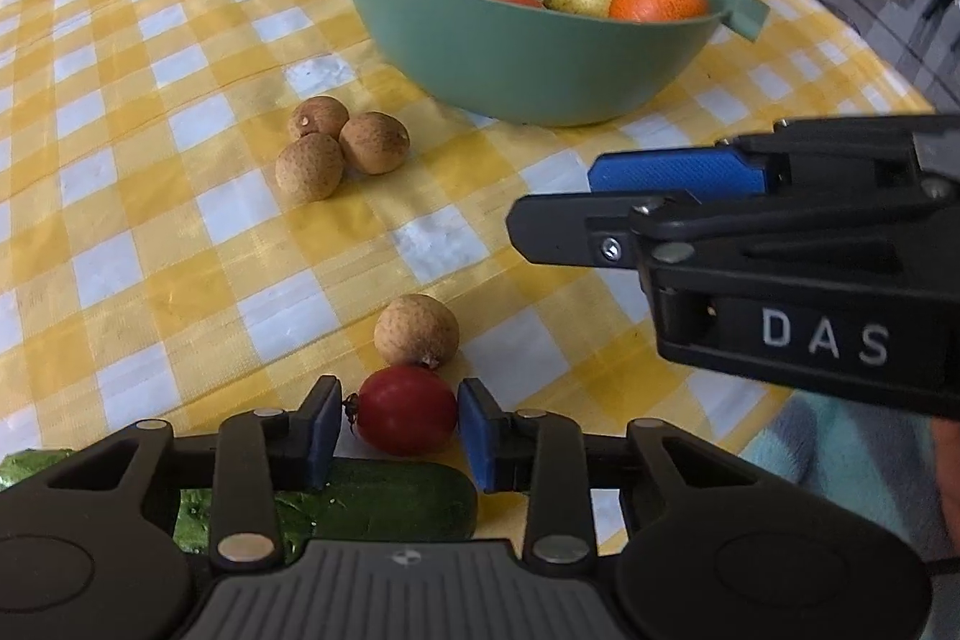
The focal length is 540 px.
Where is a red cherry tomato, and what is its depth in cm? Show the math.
Location: (404, 408)
Endpoints: (405, 365), (405, 456)
Span in the image = 456 - 365 = 91 px
True span ~ 2.6 cm
Distance = focal length * true span / span in the image = 540 * 2.6 / 91 = 15.4 cm
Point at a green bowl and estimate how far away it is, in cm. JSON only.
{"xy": [492, 58], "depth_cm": 18.3}
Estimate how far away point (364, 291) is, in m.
0.195
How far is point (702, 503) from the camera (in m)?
0.064
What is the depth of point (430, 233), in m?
0.208
